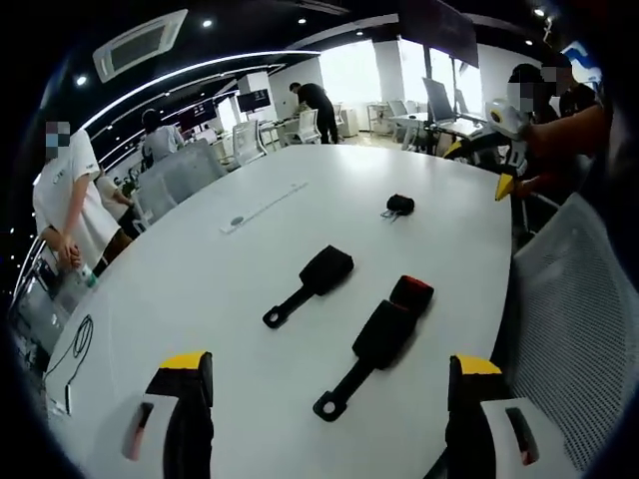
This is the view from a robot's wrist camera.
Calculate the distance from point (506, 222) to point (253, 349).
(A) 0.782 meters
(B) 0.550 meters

B

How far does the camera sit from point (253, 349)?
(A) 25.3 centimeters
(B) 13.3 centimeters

A

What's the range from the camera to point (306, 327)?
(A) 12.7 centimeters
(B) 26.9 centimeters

B

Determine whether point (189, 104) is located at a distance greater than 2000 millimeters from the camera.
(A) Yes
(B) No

A

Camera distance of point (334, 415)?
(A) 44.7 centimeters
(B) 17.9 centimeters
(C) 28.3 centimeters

B

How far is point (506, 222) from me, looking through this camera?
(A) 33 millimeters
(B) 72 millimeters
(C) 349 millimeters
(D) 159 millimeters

C

